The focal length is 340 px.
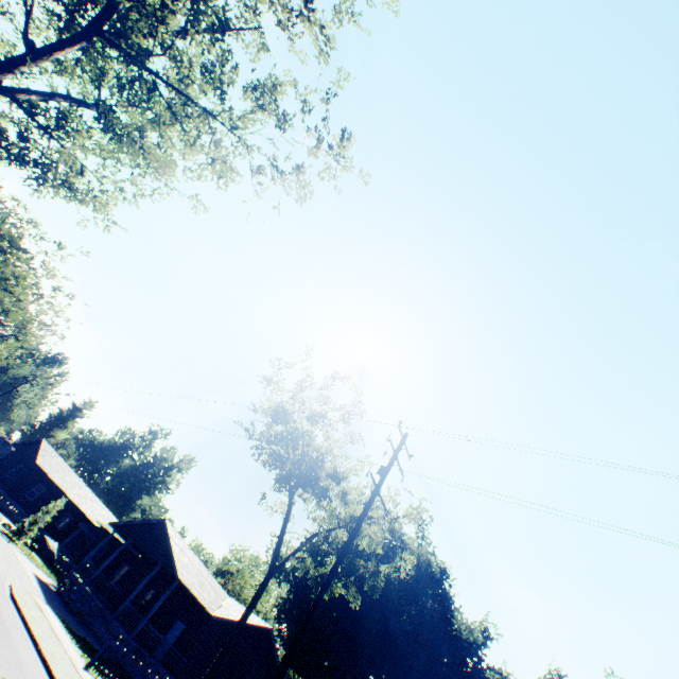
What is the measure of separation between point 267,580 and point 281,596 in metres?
35.5

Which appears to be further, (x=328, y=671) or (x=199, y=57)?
(x=328, y=671)

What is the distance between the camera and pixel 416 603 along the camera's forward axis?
41.4 m

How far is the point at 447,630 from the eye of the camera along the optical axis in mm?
40906

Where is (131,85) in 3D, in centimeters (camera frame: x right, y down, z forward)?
(-1007, -1228, 1641)

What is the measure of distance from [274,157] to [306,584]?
43443 millimetres

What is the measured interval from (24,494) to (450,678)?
52.0m

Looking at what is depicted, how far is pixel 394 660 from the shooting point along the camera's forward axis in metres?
39.9

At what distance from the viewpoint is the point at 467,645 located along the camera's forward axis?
40062 millimetres

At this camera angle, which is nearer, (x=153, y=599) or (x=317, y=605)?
(x=317, y=605)

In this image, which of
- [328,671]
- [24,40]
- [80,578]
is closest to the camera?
[24,40]

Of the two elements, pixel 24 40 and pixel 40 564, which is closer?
pixel 24 40

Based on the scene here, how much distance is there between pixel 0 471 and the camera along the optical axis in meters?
39.5

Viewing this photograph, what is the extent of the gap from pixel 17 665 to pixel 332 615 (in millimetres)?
37899

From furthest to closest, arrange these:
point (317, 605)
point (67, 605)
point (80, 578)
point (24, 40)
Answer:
1. point (80, 578)
2. point (67, 605)
3. point (24, 40)
4. point (317, 605)

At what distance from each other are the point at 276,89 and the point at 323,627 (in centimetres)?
5089

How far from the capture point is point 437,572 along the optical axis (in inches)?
1692

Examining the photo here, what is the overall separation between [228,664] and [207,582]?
5381 millimetres

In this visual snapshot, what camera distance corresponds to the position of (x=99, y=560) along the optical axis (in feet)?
106

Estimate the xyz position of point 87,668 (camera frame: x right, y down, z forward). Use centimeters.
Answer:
(-980, 1282, 1321)

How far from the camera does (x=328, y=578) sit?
34.0 feet

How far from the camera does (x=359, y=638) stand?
120 feet

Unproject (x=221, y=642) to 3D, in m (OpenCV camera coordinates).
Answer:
(-8.32, 21.30, 23.88)
